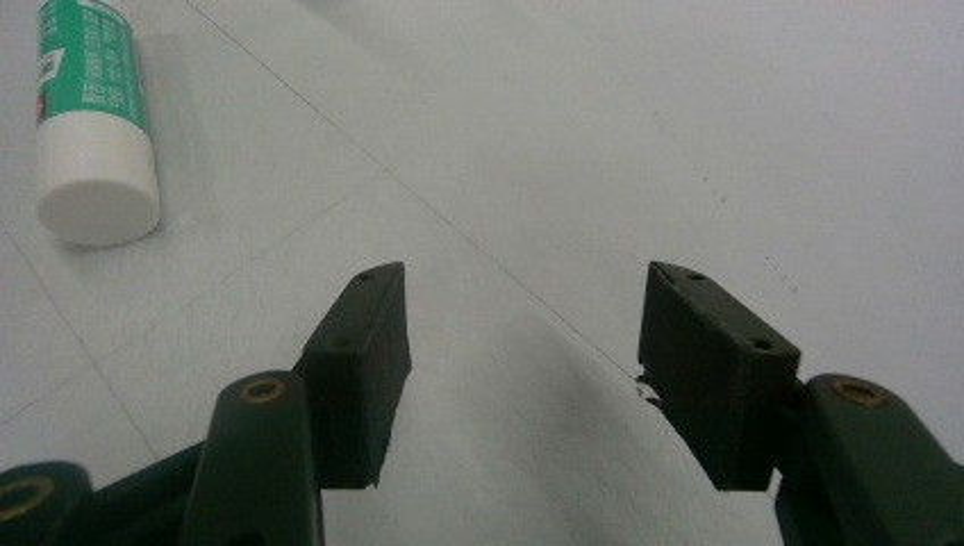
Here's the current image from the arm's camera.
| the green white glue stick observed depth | 11.9 centimetres |
